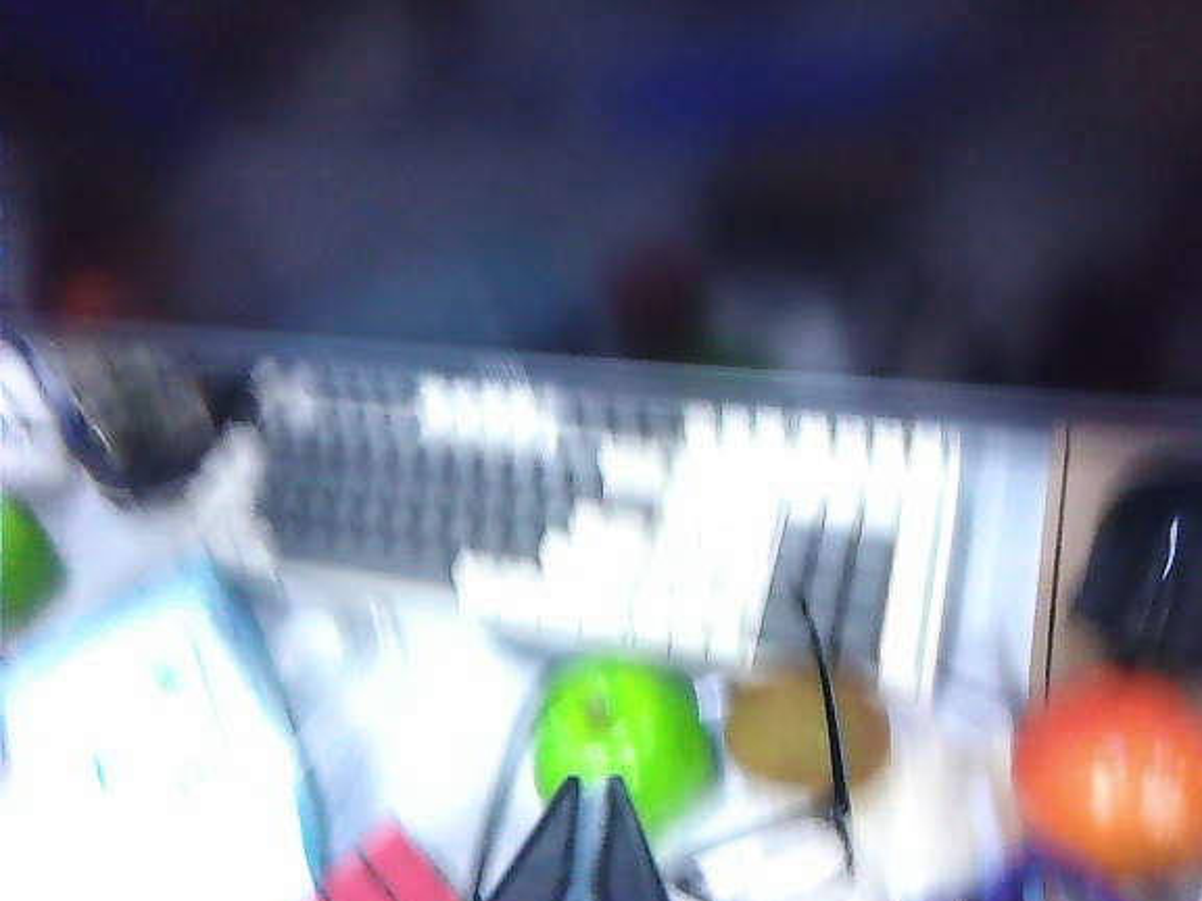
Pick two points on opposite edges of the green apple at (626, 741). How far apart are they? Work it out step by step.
Real size ≈ 7.6 cm
Endpoints: (541, 713), (712, 770)
Size in pixels = √((712 - 541)² + (770 - 713)²) = 180 px
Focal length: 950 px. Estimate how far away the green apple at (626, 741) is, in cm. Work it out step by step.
Distance = focal length · real size / size in pixels = 950 · 7.6 / 180 = 40.1 cm
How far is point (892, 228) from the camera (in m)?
0.280
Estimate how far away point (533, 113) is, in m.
0.278
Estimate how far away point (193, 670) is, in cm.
47.8
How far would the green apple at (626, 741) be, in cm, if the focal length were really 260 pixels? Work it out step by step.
Distance = focal length · real size / size in pixels = 260 · 7.6 / 180 = 11.0 cm
